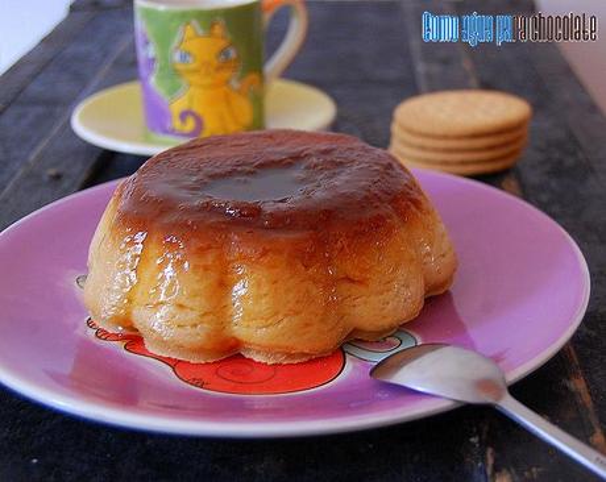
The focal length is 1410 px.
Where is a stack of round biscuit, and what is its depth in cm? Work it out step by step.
Position in the image: (460, 131)
Endpoints: (391, 134), (527, 128)
Span in the image = √((527 − 391)² + (134 − 128)²) = 136 px
Actual span ≈ 6.4 cm
Distance from the camera = focal length × actual span ÷ span in the image = 1410 × 6.4 ÷ 136 = 66.4 cm
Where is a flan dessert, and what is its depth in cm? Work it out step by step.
Position in the image: (266, 246)
Endpoints: (90, 262), (445, 233)
Span in the image = √((445 − 90)² + (262 − 233)²) = 356 px
Actual span ≈ 12.3 cm
Distance from the camera = focal length × actual span ÷ span in the image = 1410 × 12.3 ÷ 356 = 48.7 cm
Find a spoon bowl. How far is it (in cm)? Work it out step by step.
Position in the image: (444, 373)
Endpoints: (377, 364), (505, 382)
Span in the image = √((505 − 377)² + (382 − 364)²) = 129 px
Actual span ≈ 4.1 cm
Distance from the camera = focal length × actual span ÷ span in the image = 1410 × 4.1 ÷ 129 = 44.8 cm
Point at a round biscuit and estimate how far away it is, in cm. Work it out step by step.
Position in the image: (463, 112)
Endpoints: (394, 115), (531, 111)
Span in the image = √((531 − 394)² + (115 − 111)²) = 137 px
Actual span ≈ 6.6 cm
Distance from the camera = focal length × actual span ÷ span in the image = 1410 × 6.6 ÷ 137 = 67.9 cm
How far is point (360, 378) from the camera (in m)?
0.464
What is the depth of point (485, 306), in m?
0.503
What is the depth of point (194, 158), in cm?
52.9
